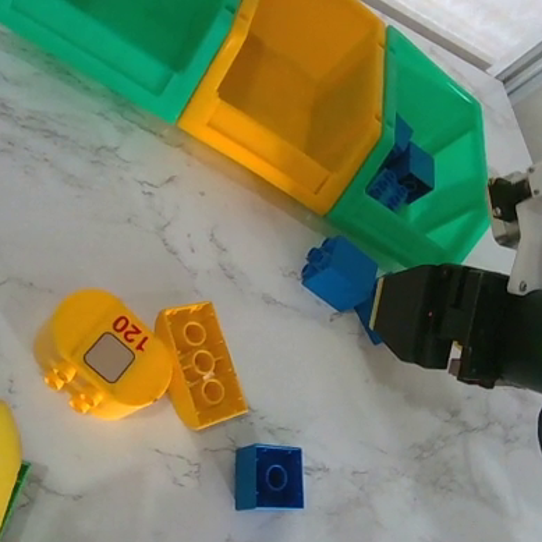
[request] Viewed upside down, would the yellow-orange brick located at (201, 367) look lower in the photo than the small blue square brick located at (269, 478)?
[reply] yes
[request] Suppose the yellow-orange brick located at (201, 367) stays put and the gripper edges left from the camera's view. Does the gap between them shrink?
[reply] yes
